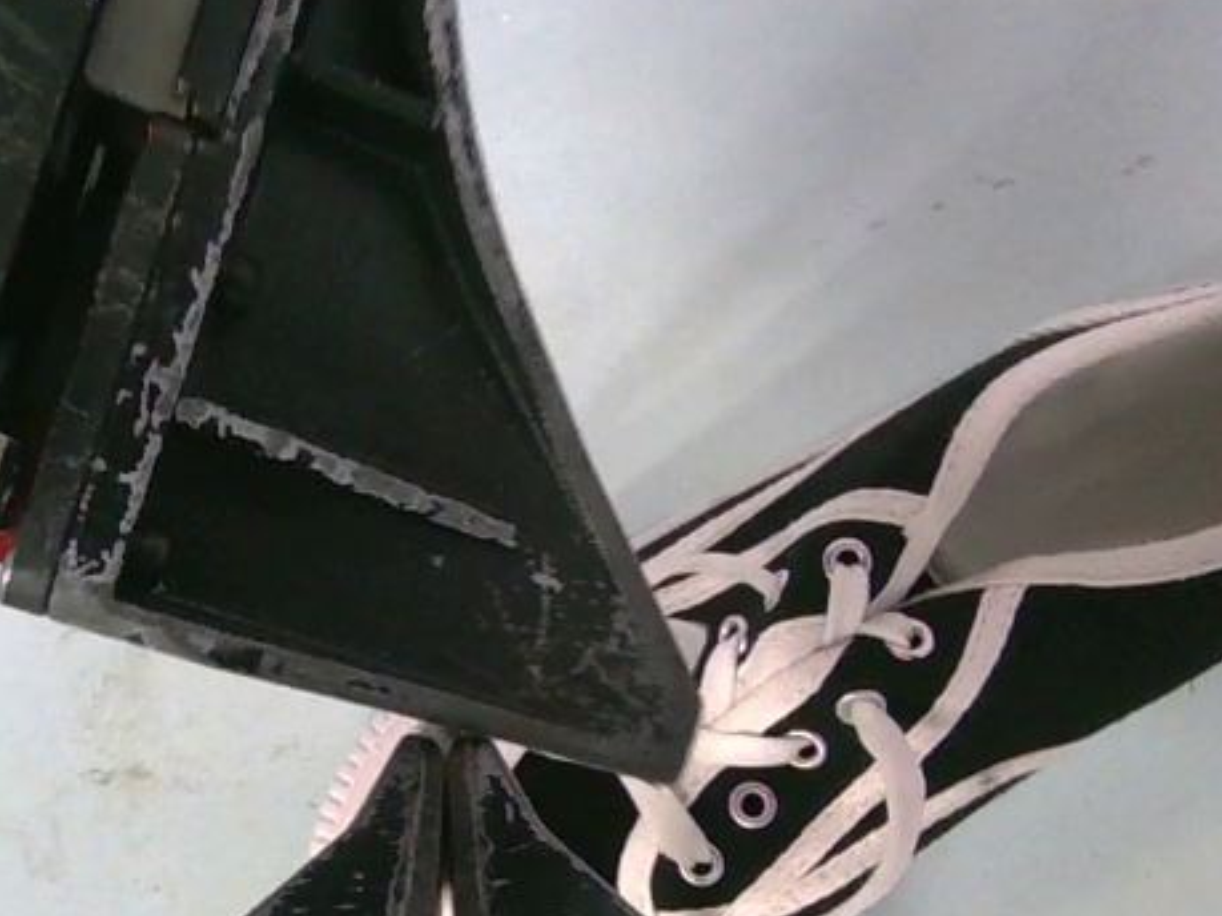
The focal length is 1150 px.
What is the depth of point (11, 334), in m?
0.11
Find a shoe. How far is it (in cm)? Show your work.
Location: (959, 589)
Edge pixels: (906, 409), (1117, 719)
Apparent size = √((1117 − 906)² + (719 − 409)²) = 375 px
Actual size ≈ 6.8 cm
Depth = focal length × actual size / apparent size = 1150 × 6.8 / 375 = 20.9 cm
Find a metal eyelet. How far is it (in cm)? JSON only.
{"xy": [749, 797], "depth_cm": 21.8}
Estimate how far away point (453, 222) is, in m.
0.13
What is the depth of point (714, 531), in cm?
23.3
